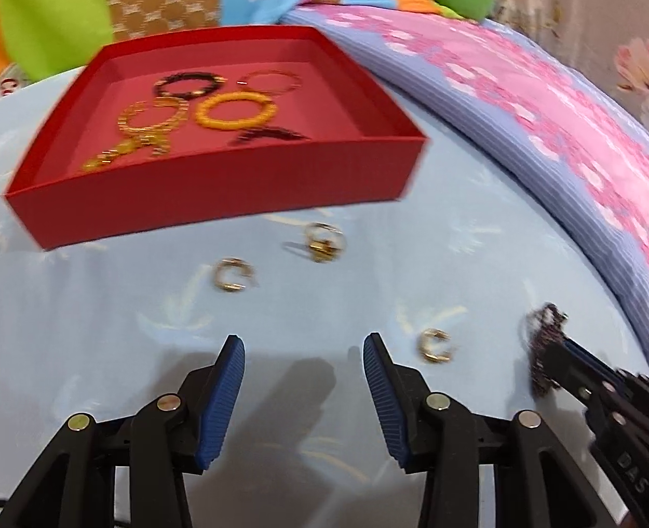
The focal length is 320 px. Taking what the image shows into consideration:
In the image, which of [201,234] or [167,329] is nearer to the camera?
[167,329]

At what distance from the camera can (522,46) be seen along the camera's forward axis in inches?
22.80

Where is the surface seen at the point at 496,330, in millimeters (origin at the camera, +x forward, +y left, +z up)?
(163, -100, -38)

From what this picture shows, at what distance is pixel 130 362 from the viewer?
0.12 metres

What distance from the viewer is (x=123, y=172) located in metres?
0.12

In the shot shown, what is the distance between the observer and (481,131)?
0.25m

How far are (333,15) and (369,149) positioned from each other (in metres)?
0.37

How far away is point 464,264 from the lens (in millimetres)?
186

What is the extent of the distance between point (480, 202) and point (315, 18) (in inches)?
13.07

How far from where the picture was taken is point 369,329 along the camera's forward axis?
6.01 inches

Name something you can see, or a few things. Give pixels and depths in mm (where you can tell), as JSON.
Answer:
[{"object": "gold ring", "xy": [324, 240]}, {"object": "red tray", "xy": [218, 190], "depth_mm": 154}]

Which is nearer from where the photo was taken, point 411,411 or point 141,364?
point 411,411

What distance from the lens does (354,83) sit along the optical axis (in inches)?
9.16

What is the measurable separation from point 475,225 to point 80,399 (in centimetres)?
25.8

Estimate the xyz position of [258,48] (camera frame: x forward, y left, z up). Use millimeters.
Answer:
(287, 69, 237)

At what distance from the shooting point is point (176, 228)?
0.17 meters

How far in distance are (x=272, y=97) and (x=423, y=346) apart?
0.24 meters

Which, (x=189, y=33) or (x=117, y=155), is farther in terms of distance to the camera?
(x=189, y=33)
